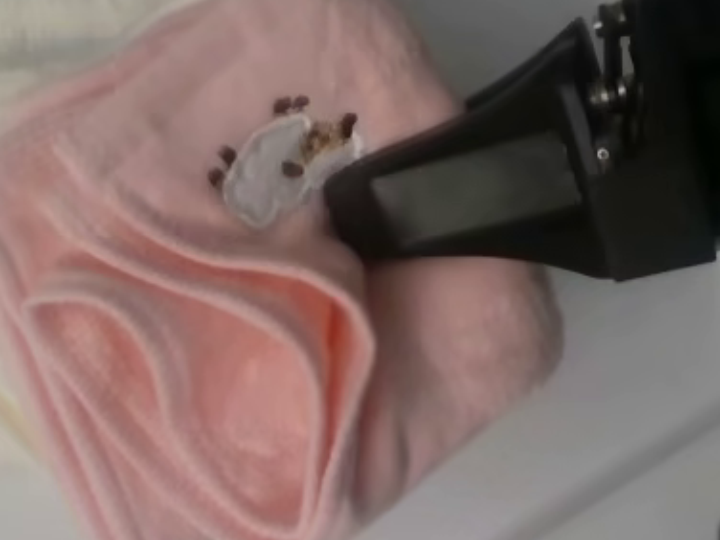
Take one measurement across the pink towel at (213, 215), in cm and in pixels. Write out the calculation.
Actual size ≈ 12.6 cm
Opposite edges: (119, 57), (386, 506)
Size in the image = √((386 − 119)² + (506 − 57)²) = 522 px
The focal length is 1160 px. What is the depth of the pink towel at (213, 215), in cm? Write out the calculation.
Depth = focal length × actual size ÷ size in the image = 1160 × 12.6 ÷ 522 = 28.0 cm
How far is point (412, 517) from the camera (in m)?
0.36
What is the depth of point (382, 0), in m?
0.29
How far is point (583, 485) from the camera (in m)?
0.38
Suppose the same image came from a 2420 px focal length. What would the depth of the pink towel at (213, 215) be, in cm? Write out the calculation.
Depth = focal length × actual size ÷ size in the image = 2420 × 12.6 ÷ 522 = 58.4 cm
